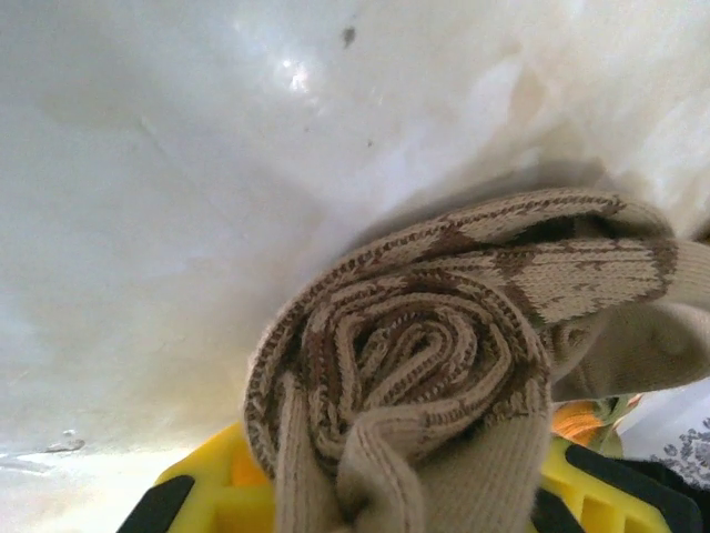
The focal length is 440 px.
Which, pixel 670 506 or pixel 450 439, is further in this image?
pixel 670 506

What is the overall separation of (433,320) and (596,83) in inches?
2.03

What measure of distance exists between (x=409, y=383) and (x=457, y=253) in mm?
27

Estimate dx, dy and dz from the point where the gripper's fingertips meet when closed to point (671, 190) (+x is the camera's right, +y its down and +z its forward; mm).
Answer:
(91, -57, 29)

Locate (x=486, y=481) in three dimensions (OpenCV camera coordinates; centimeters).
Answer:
(2.0, 3.0, 6.2)

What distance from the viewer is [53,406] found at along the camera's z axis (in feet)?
0.233

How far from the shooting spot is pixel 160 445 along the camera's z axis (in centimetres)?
9.3

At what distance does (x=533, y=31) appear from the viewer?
0.063 m

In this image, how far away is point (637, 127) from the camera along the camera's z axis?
0.093m

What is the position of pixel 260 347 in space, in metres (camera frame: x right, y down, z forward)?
(-0.016, 0.014, 0.079)

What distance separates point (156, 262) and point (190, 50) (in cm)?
2.9

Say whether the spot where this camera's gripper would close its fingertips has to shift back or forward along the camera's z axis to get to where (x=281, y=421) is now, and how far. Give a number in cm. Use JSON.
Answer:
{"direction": "back", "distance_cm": 1.9}

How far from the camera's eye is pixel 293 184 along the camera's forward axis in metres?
0.063

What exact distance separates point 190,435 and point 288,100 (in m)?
0.076

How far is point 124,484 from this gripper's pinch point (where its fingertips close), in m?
0.053

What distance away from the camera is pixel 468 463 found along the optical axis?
67mm

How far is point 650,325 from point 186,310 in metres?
0.113

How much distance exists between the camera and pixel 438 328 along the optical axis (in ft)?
0.266

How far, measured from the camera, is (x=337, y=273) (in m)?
0.078

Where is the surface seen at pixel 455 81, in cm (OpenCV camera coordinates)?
(1.6, -2.7, 6.3)

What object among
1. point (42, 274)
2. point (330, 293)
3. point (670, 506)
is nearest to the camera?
point (42, 274)

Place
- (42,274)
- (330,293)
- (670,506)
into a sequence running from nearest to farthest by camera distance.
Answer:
(42,274) < (330,293) < (670,506)

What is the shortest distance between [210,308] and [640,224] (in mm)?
89

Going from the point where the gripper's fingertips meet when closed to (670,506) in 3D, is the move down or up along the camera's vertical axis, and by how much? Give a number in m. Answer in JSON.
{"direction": "down", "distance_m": 0.025}

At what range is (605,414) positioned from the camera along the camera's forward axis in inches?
9.17

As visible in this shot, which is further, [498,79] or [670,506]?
[670,506]

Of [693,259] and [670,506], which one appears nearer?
[693,259]
